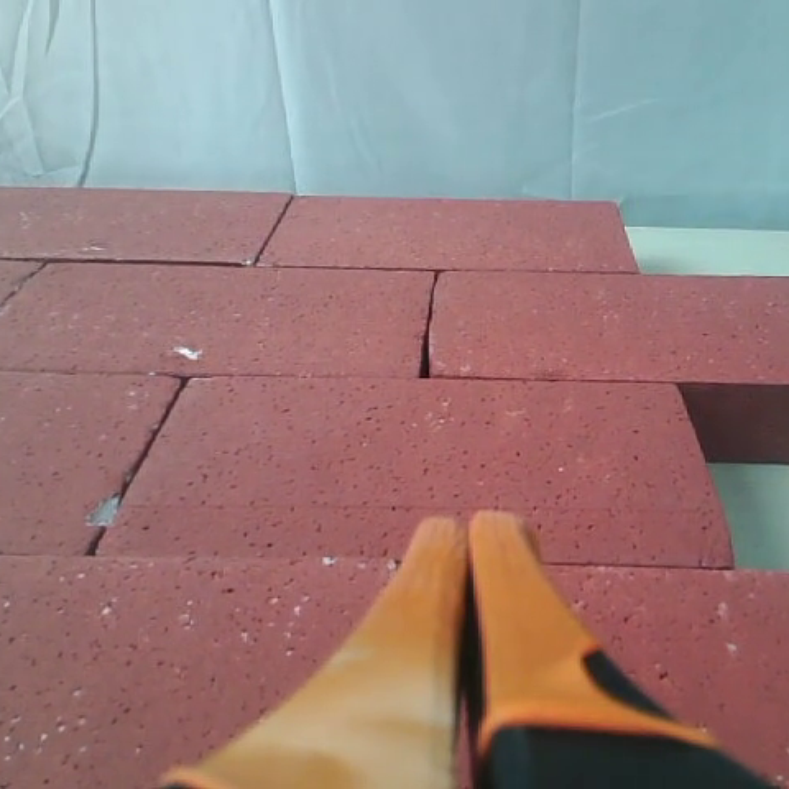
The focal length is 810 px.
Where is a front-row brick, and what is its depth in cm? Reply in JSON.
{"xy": [265, 467], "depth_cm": 34.0}
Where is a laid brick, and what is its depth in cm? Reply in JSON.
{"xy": [783, 378], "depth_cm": 40.1}
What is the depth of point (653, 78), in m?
0.626
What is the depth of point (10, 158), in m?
0.706
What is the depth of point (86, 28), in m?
0.640
